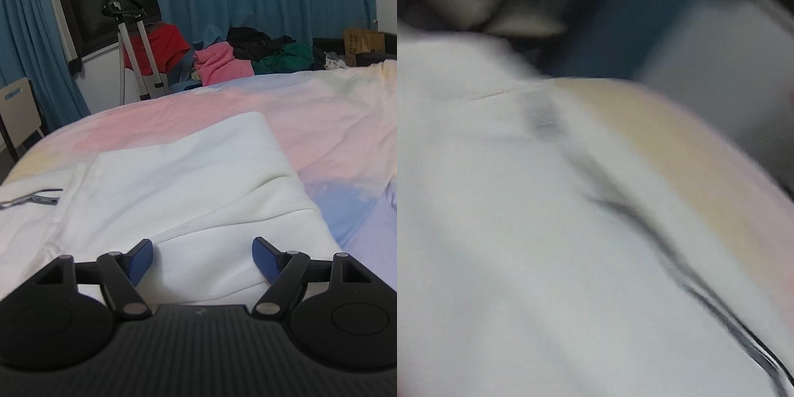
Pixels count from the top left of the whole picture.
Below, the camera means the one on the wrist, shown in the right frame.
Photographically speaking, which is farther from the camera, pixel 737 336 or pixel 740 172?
pixel 740 172

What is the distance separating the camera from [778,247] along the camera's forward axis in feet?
1.606

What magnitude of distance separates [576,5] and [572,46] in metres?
0.419

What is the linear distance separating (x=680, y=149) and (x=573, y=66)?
4.736ft

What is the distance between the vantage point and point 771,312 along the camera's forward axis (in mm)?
371

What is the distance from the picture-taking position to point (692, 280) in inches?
13.05

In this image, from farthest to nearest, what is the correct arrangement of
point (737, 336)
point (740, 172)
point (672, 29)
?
point (672, 29) > point (740, 172) > point (737, 336)

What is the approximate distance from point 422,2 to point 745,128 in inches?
47.72

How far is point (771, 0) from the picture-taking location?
63.08 inches

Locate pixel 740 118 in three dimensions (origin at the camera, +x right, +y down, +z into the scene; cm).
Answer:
(54.5, -32.0, 174.8)

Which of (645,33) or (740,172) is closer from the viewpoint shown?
(740,172)

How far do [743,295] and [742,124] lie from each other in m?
1.504

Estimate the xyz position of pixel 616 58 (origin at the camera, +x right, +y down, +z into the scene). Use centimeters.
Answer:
(7.8, -54.9, 179.7)

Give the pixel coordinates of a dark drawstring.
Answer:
[671,258]

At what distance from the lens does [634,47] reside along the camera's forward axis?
175.7 centimetres

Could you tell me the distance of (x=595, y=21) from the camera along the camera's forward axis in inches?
70.02

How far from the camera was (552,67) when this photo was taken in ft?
6.176

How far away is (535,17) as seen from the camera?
4.795 feet
